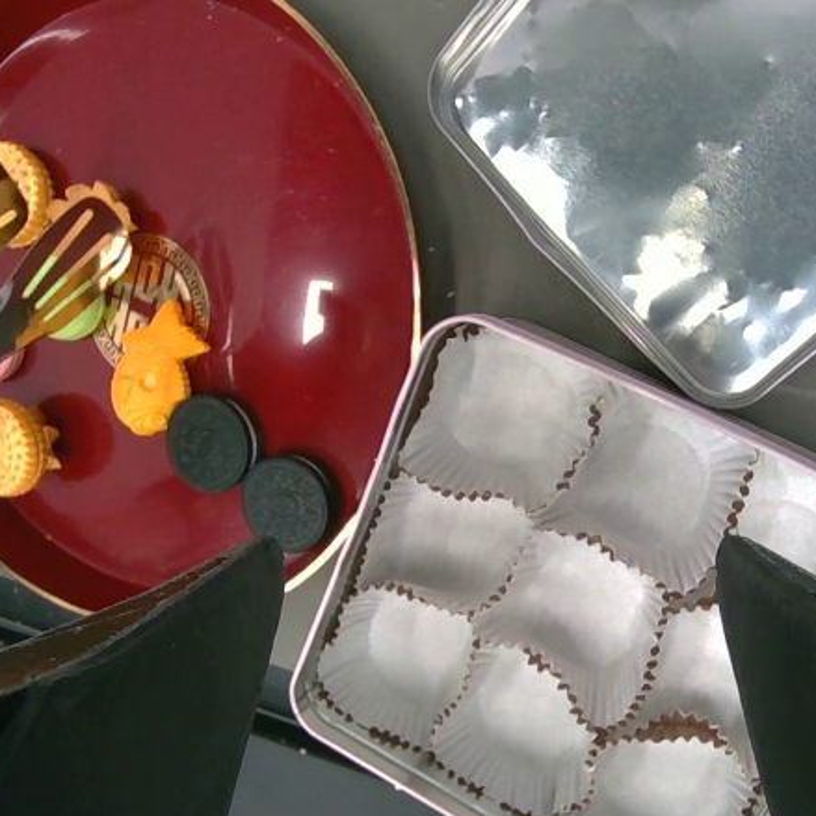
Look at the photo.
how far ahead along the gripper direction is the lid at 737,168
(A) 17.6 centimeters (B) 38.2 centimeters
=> (A)
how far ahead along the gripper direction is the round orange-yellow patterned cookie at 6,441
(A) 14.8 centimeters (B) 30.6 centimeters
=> (A)
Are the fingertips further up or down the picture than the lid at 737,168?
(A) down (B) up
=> (A)
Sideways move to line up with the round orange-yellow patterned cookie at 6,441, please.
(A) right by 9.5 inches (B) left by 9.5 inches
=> (B)
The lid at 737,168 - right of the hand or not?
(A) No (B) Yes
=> (B)
